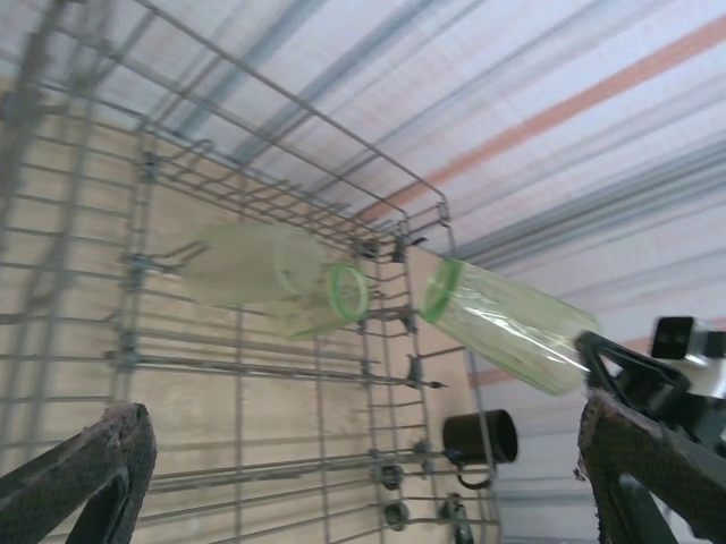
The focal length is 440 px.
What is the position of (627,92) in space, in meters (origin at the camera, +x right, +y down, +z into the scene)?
(0.348, -0.228, 0.564)

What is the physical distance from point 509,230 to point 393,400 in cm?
43.9

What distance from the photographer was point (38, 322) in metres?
0.354

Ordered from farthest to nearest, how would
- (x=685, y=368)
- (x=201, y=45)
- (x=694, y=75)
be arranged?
(x=694, y=75), (x=201, y=45), (x=685, y=368)

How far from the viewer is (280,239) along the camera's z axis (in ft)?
1.198

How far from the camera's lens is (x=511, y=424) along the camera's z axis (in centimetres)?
72.6

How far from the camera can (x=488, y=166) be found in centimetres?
69.1

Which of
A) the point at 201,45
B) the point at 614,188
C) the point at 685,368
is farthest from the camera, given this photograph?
the point at 614,188

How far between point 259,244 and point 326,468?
304mm

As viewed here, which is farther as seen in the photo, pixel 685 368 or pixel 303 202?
pixel 303 202

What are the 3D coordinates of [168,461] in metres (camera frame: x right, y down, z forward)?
(-0.172, 0.175, 0.397)

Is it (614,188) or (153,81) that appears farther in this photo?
(614,188)

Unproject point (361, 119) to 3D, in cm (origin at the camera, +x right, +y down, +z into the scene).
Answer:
(0.4, -19.2, 56.7)

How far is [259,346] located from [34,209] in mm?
255

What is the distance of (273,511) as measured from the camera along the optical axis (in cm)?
45.8

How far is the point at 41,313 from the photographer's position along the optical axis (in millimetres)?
358

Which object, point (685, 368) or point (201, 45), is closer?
point (685, 368)

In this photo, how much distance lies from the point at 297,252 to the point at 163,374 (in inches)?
7.16

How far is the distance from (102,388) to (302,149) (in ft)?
1.243

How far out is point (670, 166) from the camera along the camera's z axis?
28.46 inches

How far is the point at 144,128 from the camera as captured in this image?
0.489 metres

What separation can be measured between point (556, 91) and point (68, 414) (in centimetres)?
62.3

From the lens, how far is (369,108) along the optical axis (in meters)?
0.549
